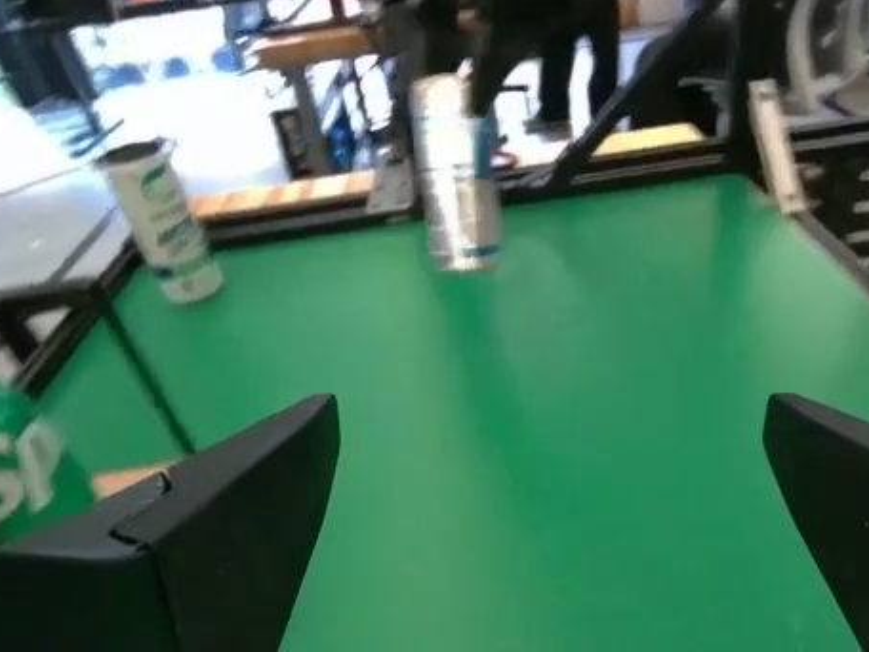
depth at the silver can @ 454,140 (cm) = 43
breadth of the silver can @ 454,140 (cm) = 6
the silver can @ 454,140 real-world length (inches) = 5
